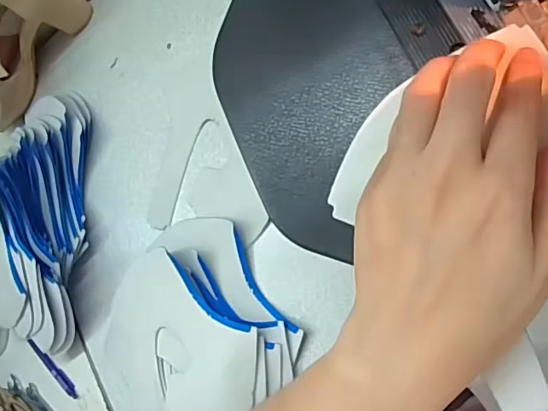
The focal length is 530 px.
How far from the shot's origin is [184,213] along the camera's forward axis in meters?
0.492

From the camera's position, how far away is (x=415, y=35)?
230mm

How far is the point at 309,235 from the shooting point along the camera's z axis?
24.1 cm

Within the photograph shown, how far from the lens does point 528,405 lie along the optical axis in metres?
0.204

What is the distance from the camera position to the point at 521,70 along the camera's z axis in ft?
0.633

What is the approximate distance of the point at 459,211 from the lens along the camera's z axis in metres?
0.169

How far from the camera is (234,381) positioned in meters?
0.426

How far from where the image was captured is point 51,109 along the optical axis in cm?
56.0

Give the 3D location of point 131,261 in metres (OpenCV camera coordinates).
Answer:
(-0.144, 0.052, 0.508)

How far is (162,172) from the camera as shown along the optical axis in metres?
0.510
